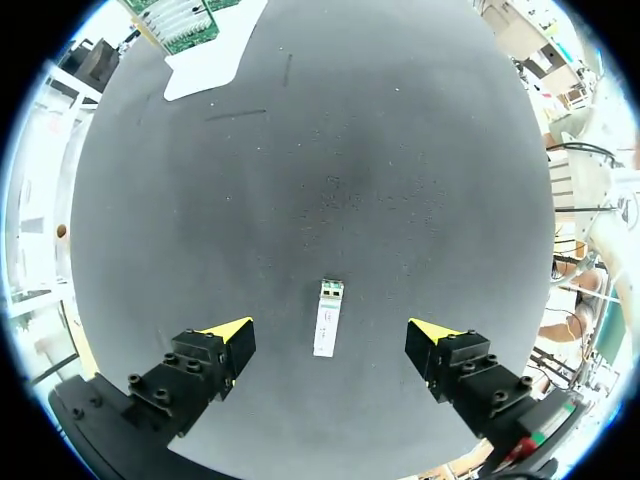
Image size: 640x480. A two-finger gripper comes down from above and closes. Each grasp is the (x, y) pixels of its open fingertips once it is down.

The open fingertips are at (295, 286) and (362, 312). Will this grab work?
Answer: Yes

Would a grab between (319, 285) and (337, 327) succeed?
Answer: No

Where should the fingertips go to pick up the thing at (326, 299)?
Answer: [[300, 317], [353, 322]]

